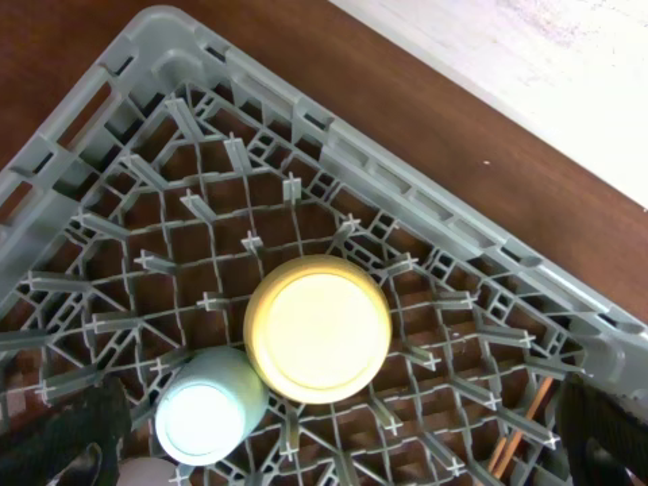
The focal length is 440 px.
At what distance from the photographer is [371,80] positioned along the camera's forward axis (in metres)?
0.45

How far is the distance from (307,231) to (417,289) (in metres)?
0.12

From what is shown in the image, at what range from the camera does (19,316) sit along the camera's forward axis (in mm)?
386

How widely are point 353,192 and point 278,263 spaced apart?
0.317 ft

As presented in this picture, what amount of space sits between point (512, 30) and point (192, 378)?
396 mm

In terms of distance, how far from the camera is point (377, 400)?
0.37 metres

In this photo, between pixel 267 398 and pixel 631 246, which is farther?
pixel 631 246

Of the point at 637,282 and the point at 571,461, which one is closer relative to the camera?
the point at 571,461

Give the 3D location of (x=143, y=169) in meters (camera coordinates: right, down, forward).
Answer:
(-0.155, -0.064, 0.386)

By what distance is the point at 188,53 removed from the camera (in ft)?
1.26

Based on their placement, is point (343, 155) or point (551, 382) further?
point (551, 382)

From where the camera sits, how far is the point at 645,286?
0.43 metres

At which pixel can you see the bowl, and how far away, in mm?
(316,328), 313 mm

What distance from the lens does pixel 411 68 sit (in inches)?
17.80

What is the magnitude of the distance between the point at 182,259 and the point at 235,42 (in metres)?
0.23

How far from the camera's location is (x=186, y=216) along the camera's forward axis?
1.332ft

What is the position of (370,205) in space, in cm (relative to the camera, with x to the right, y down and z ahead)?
(4.5, -3.5, 41.5)

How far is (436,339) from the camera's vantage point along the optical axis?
403 mm
